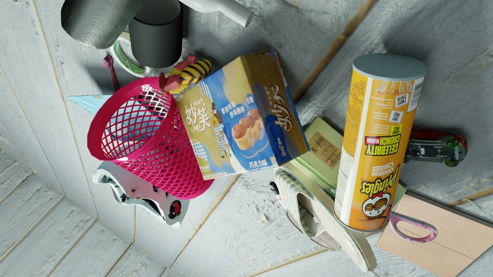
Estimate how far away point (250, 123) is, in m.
0.518
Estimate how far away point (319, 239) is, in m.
0.691
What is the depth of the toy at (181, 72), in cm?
57.9
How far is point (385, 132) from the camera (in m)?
0.395
